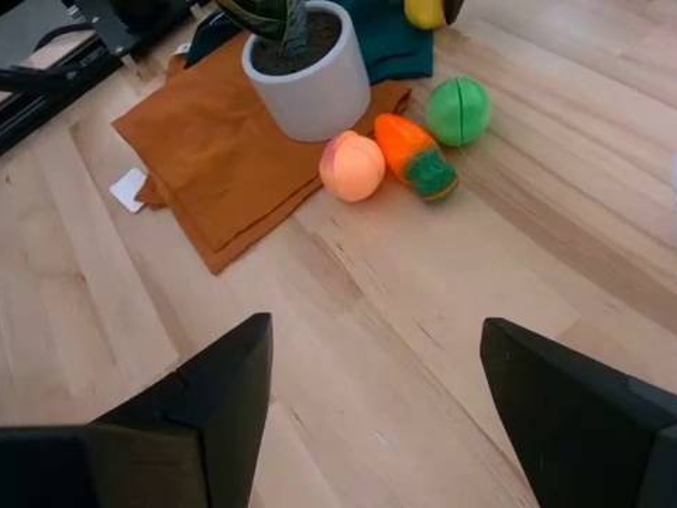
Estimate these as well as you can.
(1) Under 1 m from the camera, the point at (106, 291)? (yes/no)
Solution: Yes
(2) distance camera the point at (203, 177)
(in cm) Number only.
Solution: 41.6
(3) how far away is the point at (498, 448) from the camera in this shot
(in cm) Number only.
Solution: 26.0
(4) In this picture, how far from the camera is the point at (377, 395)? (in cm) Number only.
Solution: 29.3
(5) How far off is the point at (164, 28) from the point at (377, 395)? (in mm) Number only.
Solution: 525
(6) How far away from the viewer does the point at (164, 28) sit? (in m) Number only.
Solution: 0.568
